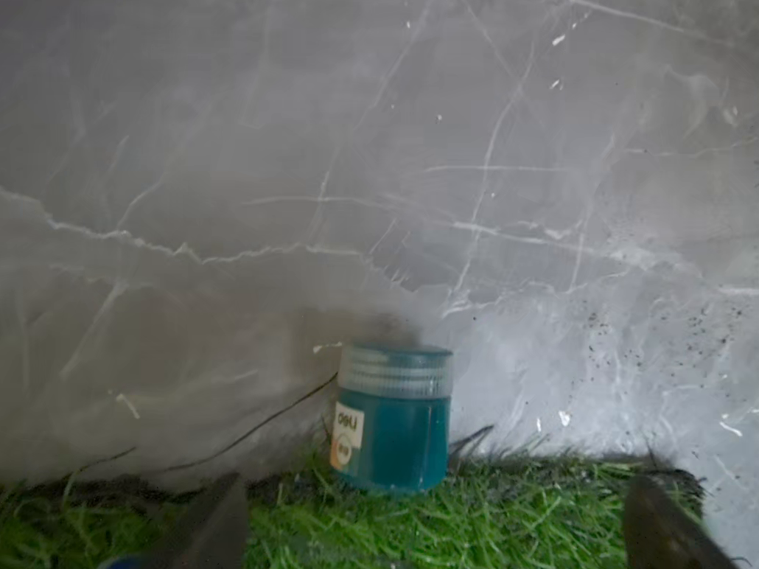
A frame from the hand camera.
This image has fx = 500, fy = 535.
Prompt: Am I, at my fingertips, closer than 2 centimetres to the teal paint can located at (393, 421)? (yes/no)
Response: no

